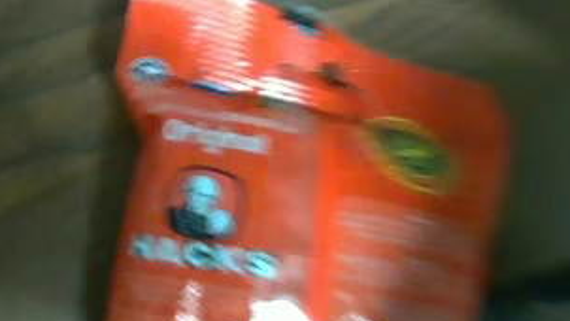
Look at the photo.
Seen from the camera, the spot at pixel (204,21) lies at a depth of 6.1 in.
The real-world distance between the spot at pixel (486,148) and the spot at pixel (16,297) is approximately 5.3 in.
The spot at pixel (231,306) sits 5.4 in from the camera.
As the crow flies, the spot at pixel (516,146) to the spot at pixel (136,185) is 4.9 in.
